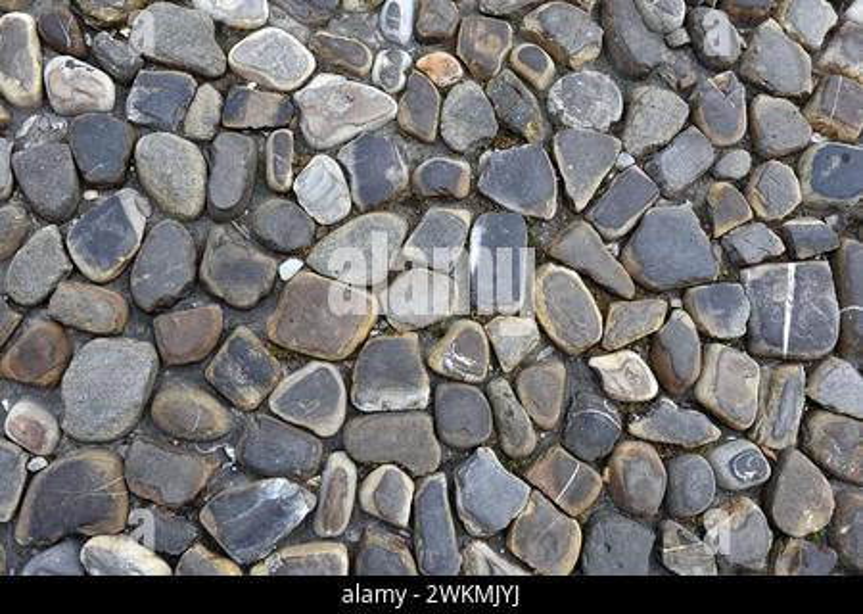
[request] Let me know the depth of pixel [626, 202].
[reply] ~178.0 centimetres.
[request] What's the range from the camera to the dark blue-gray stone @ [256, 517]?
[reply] ~164.5 centimetres.
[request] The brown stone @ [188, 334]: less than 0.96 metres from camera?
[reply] Nope.
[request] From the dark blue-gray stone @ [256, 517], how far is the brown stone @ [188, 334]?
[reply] ~23.1 centimetres.
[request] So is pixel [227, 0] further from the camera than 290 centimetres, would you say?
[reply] Nope.
